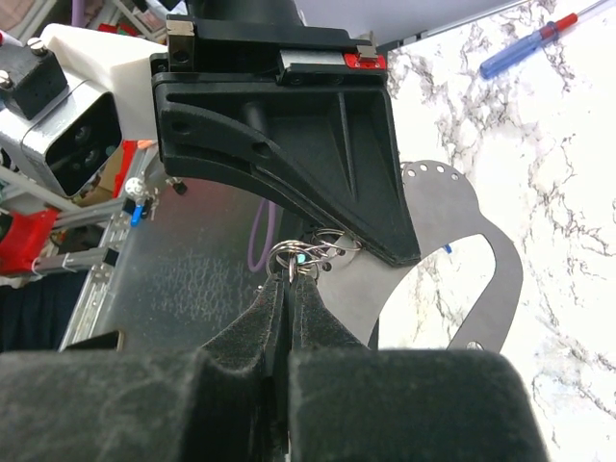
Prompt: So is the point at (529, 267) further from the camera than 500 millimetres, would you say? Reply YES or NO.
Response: NO

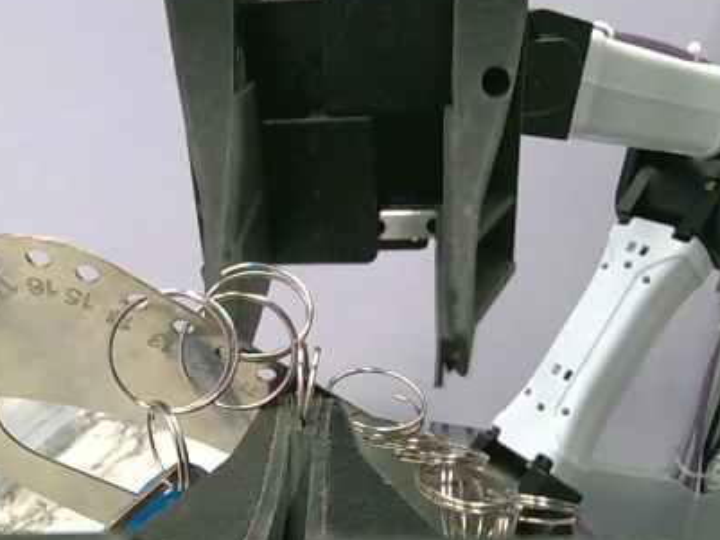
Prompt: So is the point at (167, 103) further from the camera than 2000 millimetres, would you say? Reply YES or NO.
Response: NO

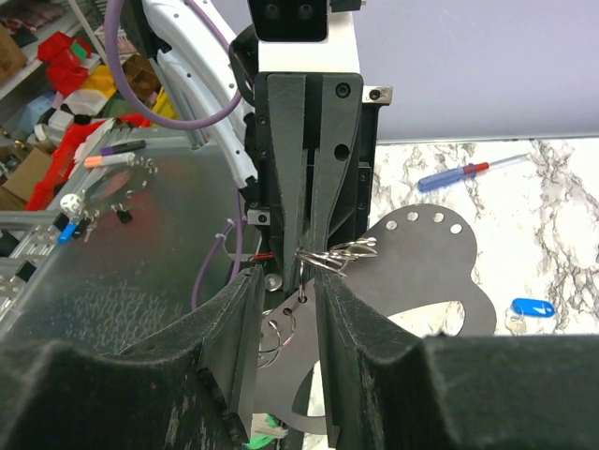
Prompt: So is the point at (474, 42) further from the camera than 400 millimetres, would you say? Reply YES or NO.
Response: YES

